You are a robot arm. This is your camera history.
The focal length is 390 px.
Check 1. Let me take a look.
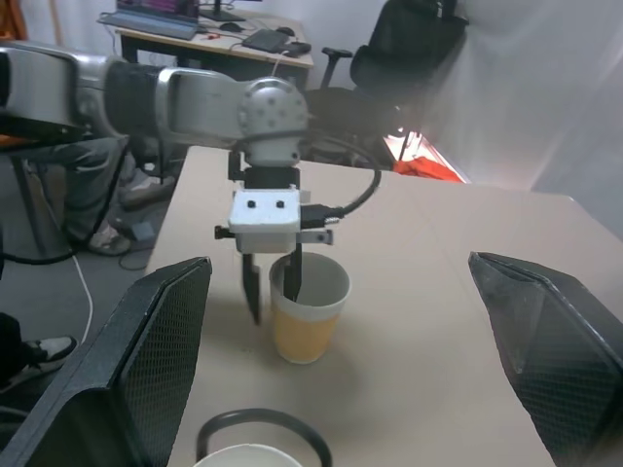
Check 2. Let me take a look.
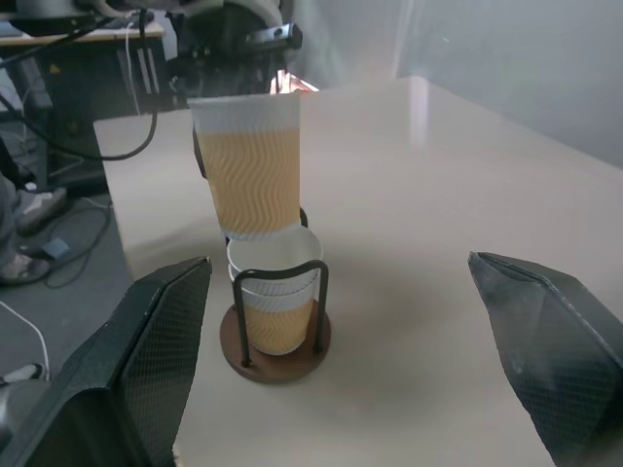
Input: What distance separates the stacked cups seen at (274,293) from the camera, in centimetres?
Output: 27.5
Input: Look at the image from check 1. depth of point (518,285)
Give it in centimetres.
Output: 8.1
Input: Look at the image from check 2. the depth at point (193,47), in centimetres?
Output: 24.9
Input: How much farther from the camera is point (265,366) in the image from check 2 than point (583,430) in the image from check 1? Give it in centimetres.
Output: 26.7
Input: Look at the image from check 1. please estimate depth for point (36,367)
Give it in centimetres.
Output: 105.6
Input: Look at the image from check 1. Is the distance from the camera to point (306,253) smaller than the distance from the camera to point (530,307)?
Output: No
